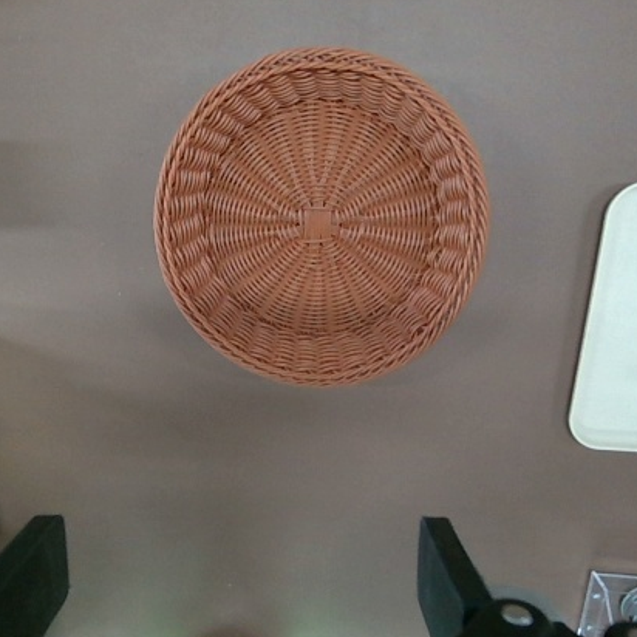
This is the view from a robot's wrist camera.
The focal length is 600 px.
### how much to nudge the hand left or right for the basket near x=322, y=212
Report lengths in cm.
For the basket near x=322, y=212: 4.3 centimeters to the right.

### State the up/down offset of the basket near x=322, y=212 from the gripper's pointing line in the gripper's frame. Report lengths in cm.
I'd say 9.8 centimeters up.

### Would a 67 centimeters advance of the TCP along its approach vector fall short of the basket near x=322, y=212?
no

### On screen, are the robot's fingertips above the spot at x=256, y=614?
Yes.

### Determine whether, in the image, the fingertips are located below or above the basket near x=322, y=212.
The fingertips appear below the basket near x=322, y=212 in the image.

